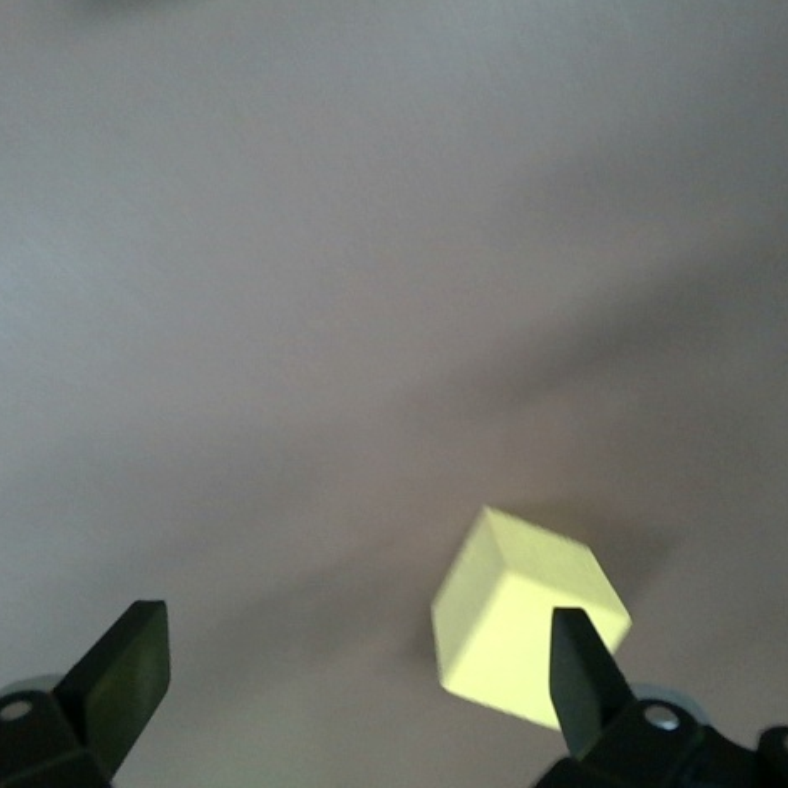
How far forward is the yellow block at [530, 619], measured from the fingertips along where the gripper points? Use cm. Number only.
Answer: 9.6
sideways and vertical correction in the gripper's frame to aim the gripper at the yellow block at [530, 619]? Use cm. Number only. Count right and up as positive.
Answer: 6.3, -3.8
